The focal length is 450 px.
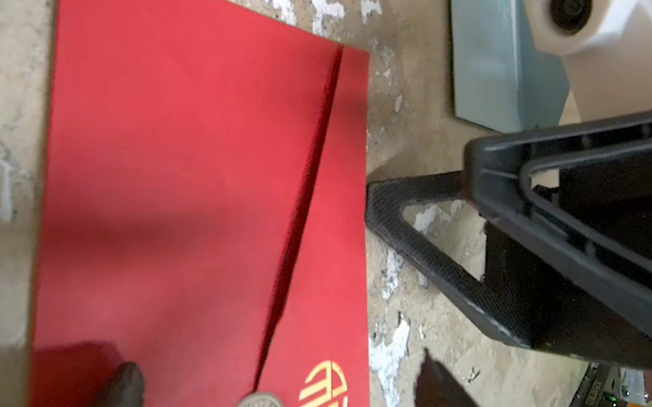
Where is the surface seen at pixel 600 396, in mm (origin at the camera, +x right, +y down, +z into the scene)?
(230, 148, 435)

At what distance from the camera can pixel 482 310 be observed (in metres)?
0.17

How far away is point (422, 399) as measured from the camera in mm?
106

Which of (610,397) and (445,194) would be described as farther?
(610,397)

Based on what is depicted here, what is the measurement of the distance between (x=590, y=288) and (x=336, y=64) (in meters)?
0.09

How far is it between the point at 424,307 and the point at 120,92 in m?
0.16

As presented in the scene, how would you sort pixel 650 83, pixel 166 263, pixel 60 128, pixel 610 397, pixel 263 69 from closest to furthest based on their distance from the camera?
pixel 60 128
pixel 166 263
pixel 263 69
pixel 650 83
pixel 610 397

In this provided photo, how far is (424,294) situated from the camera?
21.0 centimetres

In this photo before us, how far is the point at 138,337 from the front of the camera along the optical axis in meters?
0.10

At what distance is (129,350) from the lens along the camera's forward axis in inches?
3.90

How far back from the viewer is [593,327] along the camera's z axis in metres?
0.16

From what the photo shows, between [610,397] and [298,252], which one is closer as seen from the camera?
[298,252]

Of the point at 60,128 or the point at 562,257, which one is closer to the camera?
the point at 60,128

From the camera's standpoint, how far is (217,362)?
0.12 m

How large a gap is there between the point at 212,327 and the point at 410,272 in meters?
0.11

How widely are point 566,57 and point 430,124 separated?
0.06 meters

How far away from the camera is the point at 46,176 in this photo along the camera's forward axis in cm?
8.4

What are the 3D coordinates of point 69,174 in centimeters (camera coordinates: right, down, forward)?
(-5.2, -0.6, 8.7)

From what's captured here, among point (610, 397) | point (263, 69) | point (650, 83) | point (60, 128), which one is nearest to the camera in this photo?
point (60, 128)

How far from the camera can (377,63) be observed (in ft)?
0.58

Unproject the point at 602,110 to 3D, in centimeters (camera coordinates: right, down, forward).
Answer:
(11.0, -3.6, 18.9)

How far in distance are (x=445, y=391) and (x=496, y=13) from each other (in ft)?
0.82

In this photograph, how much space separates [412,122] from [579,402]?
1.071 feet
